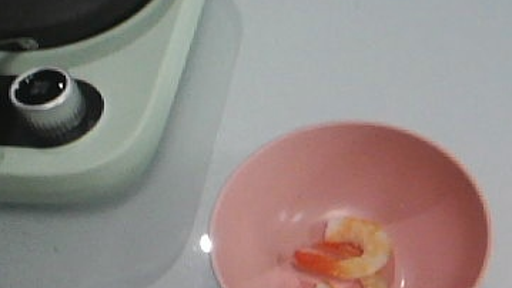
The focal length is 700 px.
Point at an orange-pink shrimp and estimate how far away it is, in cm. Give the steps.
Position in the image: (355, 250)
Opposite edges: (310, 248), (390, 248)
Size in the image = 390 − 310 = 80 px
Actual size ≈ 4.3 cm
Depth = focal length × actual size ÷ size in the image = 700 × 4.3 ÷ 80 = 37.6 cm
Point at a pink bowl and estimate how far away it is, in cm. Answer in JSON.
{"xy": [384, 174], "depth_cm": 38.1}
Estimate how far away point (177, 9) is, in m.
0.428
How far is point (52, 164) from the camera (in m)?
0.361
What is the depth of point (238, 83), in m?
0.471
